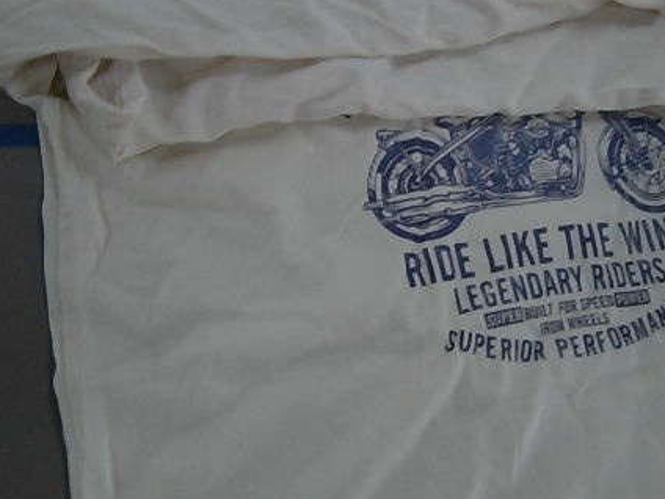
**I'm trying to tell which is farther from the camera, the point at 659,124 or the point at 306,240. Reply in plain English.**
the point at 659,124

**Give the 3D distance separating the point at 374,79 and the point at 287,270. Reply in plain English.**
It's about 10.3 cm.

**Looking at this photo, what's the depth of the point at 527,341? Reply in plain English.**
32.4 cm, roughly.

**So how far is the point at 659,124 from the point at 248,151? Reply in plain English.**
21.3 cm

**what is distance of the point at 287,270 to the camera
Reply in plain English.**
The camera is 31.3 cm from the point at 287,270.

**From the camera, how far is the point at 57,366? Reply in plain English.**
Close to 28.9 cm.

**Tell me if the point at 248,151 is beyond 10 cm from the camera. Return a boolean.**
true

